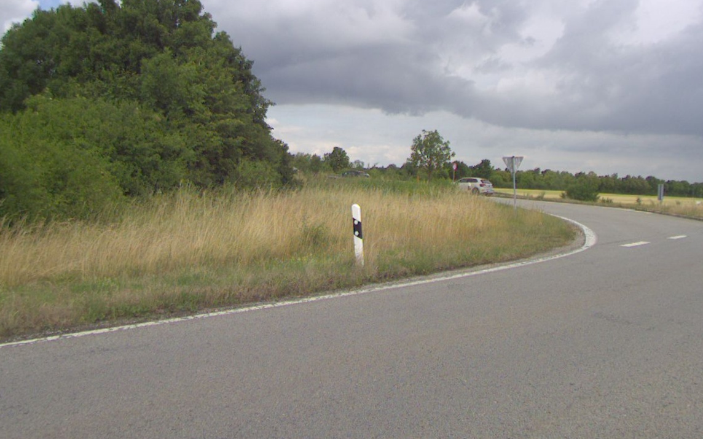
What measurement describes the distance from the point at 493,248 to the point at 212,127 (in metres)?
14.8

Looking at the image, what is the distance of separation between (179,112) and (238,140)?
12.3 feet

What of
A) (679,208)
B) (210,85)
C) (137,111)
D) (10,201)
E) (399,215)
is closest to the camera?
(10,201)

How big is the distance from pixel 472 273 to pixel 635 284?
2.16m

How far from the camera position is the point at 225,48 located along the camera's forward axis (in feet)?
93.5

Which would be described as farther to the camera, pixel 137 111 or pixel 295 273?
pixel 137 111

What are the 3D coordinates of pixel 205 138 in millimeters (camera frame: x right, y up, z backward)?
(-5715, 3027, -23032)

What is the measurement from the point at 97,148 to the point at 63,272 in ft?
37.7

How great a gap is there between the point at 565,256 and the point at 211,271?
22.3ft

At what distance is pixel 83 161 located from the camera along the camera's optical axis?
46.3ft

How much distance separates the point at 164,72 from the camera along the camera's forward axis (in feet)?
75.4

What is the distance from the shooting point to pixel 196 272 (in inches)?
310

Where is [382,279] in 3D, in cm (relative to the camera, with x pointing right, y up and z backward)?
(41, -80, -873)

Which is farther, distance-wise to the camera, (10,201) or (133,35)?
(133,35)

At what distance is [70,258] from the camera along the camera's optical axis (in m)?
9.42

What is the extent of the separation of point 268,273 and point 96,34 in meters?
22.5

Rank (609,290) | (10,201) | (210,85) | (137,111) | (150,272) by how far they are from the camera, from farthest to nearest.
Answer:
1. (210,85)
2. (137,111)
3. (10,201)
4. (609,290)
5. (150,272)

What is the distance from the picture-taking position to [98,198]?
551 inches

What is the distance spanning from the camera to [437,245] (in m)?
11.7

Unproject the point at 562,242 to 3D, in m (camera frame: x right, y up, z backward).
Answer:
(4.73, -0.48, -14.43)

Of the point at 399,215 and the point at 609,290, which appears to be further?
the point at 399,215

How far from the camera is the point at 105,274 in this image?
7.77 m

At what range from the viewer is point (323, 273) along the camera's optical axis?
27.2 feet
